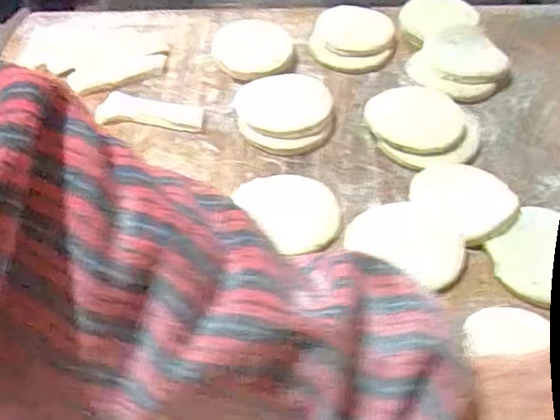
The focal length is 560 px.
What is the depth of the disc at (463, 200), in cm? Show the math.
Edges: (426, 167), (503, 228)
Physical span: about 7.2 cm
Apparent span = sqrt((503 - 426)^2 + (228 - 167)^2) = 98 px
Depth = focal length * physical span / apparent span = 560 * 7.2 / 98 = 41.1 cm
